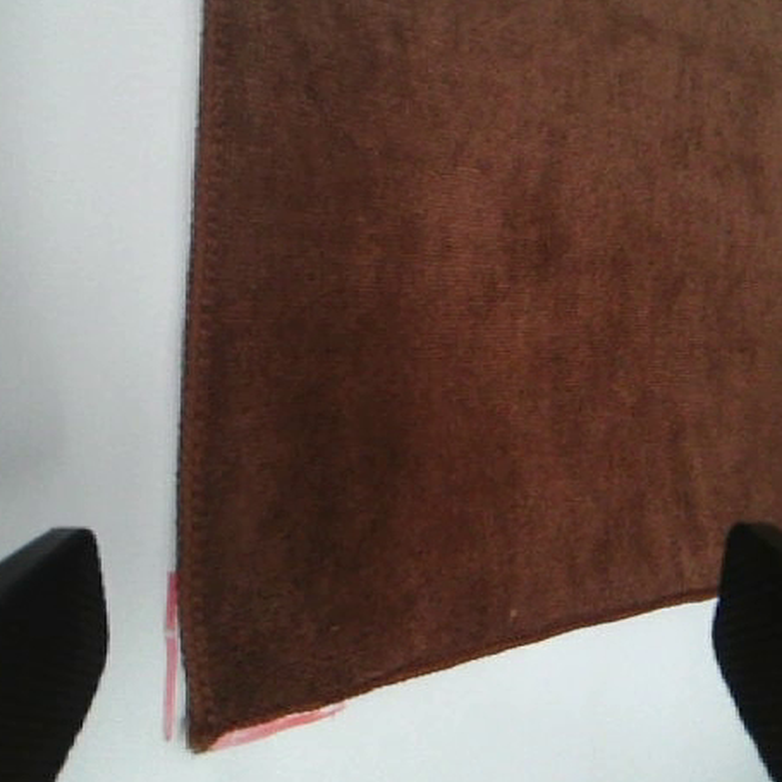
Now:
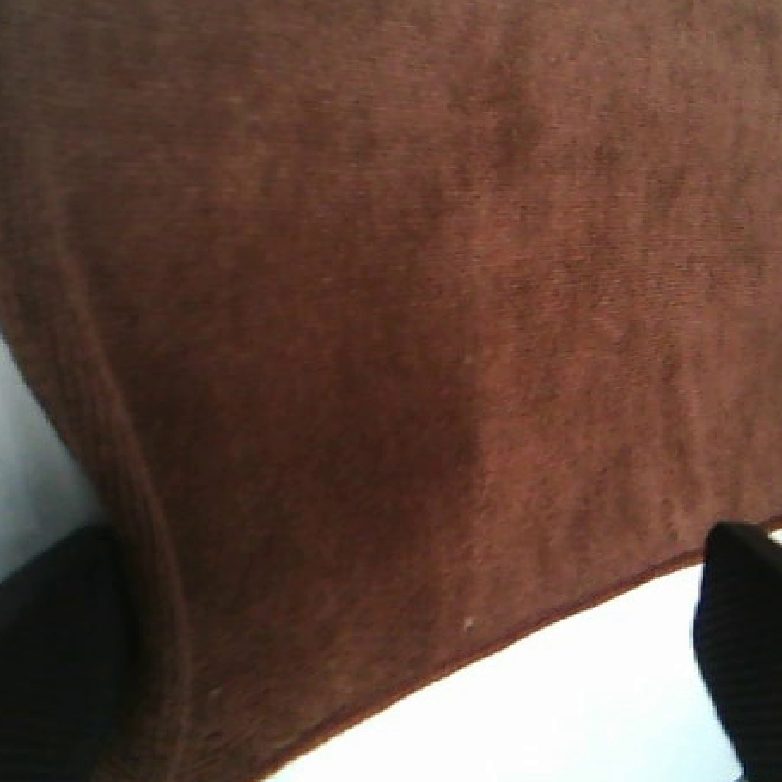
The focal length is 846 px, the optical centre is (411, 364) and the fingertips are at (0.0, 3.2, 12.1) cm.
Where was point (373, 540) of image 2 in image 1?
[444, 535]
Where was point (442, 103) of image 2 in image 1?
[497, 222]
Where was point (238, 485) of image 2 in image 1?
[354, 480]
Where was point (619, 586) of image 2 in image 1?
[635, 608]
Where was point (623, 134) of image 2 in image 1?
[633, 247]
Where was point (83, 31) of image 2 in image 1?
[273, 177]
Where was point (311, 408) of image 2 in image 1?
[405, 431]
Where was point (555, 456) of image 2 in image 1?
[582, 491]
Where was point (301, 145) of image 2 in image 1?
[402, 249]
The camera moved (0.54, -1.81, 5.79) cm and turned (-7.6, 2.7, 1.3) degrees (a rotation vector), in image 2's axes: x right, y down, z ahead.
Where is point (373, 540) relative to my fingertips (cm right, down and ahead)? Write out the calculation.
Match in image 1: (444, 535)
Lens distortion: small
With the camera's turn undone = (444, 535) rotated by (7.6, -2.7, -1.3) degrees = (406, 420)
Parallax in y = 420 - 540 = -120 px
Pixels from centre = 420 - 364 = 56 px
Depth = (focal length * move down - pixels from centre * move ahead) / parallax = (846 * (-1.81) - 56 * 5.79) / (-120) = (-1531.26 - 324.24) / (-120) = -1855.5 / (-120) = 15.5 cm
Right of the camera = (x - centre x) * depth / focal length = (373 - 411) * 15.5 / 846 = -0.7 cm
Down from the camera = (y - centre y) * depth / focal length = (540 - 364) * 15.5 / 846 = 3.2 cm
Offset = (right, down, depth) - fingertips = (-0.7, 3.2, 15.5) - (0.0, 3.2, 12.1) = (-0.7, 0.0, 3.4) cm
Between the fingers? no
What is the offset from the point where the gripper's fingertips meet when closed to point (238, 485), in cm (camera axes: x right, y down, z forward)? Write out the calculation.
Match in image 1: (354, 480)
Lens distortion: small
With the camera's turn undone = (354, 480) rotated by (7.6, -2.7, -1.3) degrees = (316, 369)
Parallax in y = 369 - 485 = -116 px
Pixels from centre = 369 - 364 = 5 px
Depth = (focal length * move down - pixels from centre * move ahead) / parallax = (846 * (-1.81) - 5 * 5.79) / (-116) = (-1531.26 - 28.95) / (-116) = -1560.21 / (-116) = 13.5 cm
Right of the camera = (x - centre x) * depth / focal length = (238 - 411) * 13.5 / 846 = -2.8 cm
Down from the camera = (y - centre y) * depth / focal length = (485 - 364) * 13.5 / 846 = 1.9 cm
Offset = (right, down, depth) - fingertips = (-2.8, 1.9, 13.5) - (0.0, 3.2, 12.1) = (-2.8, -1.3, 1.4) cm
Between the fingers? no
